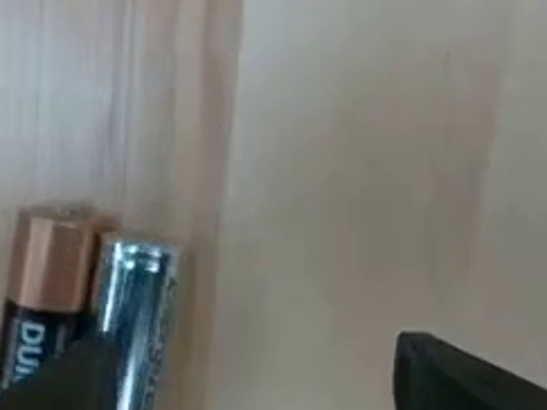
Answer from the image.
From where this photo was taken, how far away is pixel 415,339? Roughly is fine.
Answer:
Roughly 11 cm from the viewpoint.
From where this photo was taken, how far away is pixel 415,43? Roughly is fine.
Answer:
Roughly 12 cm from the viewpoint.
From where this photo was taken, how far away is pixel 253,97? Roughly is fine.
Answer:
Roughly 12 cm from the viewpoint.
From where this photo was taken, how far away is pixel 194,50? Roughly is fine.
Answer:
Roughly 12 cm from the viewpoint.
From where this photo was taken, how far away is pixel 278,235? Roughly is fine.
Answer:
Roughly 12 cm from the viewpoint.
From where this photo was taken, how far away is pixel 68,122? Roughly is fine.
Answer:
Roughly 12 cm from the viewpoint.
